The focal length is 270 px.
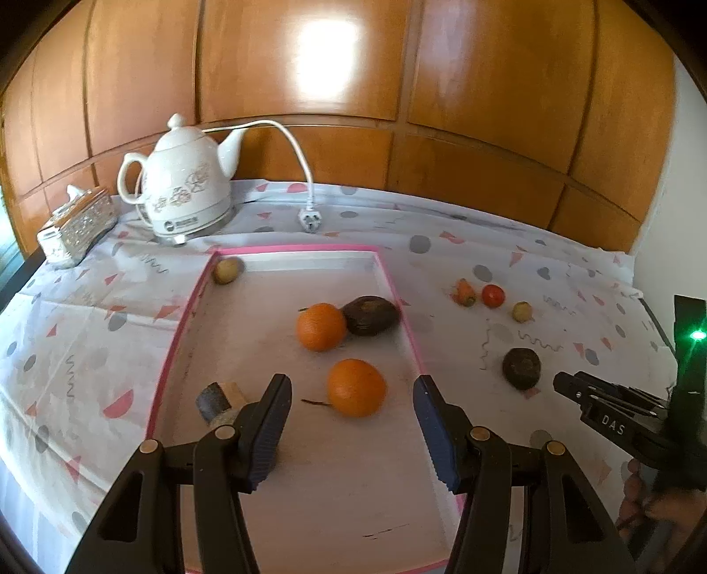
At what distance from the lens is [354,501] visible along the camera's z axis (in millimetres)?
138

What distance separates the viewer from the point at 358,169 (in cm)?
45.0

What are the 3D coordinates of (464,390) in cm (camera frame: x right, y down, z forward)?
(9.6, 7.1, 21.0)

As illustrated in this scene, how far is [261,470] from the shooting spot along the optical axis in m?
0.070

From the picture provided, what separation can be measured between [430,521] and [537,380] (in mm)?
162

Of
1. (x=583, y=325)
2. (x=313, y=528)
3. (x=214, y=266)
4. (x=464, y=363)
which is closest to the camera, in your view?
(x=313, y=528)

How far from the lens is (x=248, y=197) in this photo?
442 mm

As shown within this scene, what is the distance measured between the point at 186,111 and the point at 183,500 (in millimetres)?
600

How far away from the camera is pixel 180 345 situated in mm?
188

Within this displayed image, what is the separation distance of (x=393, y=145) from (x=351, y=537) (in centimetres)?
52.7

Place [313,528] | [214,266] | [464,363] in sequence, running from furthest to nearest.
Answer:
[214,266]
[464,363]
[313,528]

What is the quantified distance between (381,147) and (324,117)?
0.114 m

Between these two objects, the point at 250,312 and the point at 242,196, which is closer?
the point at 250,312

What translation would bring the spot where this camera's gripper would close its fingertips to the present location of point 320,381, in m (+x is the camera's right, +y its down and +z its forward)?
(-0.024, 0.022, 0.072)

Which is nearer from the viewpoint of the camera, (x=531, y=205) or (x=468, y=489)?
(x=468, y=489)

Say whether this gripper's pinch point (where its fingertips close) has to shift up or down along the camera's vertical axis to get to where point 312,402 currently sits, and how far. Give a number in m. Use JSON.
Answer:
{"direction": "down", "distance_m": 0.034}

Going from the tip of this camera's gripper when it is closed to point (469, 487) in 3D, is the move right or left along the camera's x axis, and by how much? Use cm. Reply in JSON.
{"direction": "right", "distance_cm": 3.5}

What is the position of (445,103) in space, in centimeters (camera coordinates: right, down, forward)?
(16.2, -35.1, 35.0)

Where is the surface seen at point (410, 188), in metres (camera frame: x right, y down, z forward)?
(0.112, -0.225, 0.470)

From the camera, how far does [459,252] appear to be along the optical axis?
362mm

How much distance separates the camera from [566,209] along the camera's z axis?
17.48 inches

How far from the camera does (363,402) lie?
6.48 inches

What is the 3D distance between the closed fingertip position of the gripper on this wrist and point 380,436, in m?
0.073

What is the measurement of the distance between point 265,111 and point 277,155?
0.091 metres

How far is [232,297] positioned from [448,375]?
0.222 m

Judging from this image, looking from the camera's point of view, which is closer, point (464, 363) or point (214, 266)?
point (464, 363)

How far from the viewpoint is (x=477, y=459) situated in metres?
0.066
